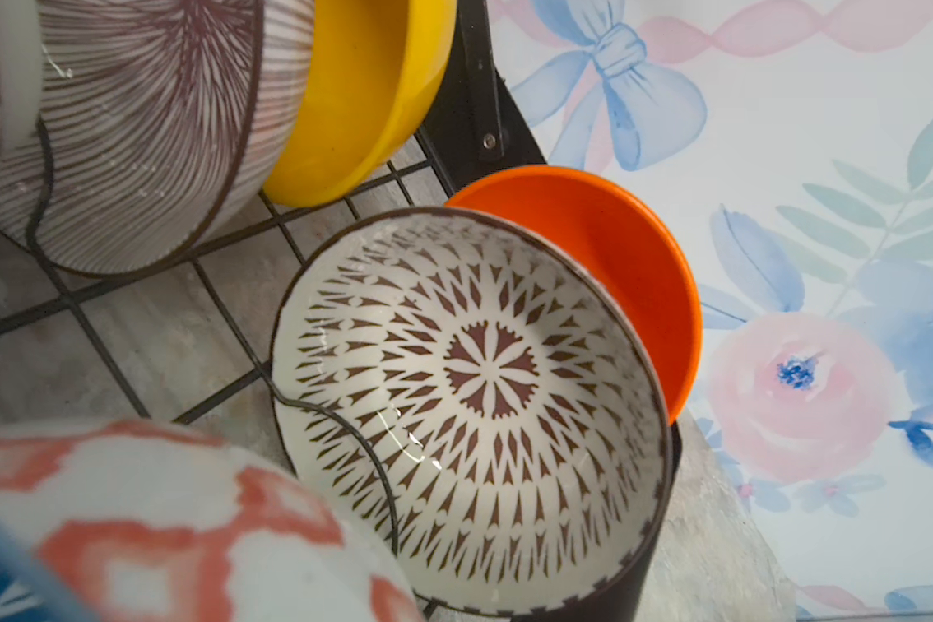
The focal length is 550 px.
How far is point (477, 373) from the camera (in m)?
0.188
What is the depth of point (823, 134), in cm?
33.4
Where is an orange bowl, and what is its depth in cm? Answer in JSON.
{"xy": [573, 207], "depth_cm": 19.4}
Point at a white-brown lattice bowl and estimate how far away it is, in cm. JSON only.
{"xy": [446, 331], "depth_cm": 18.4}
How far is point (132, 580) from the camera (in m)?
0.049
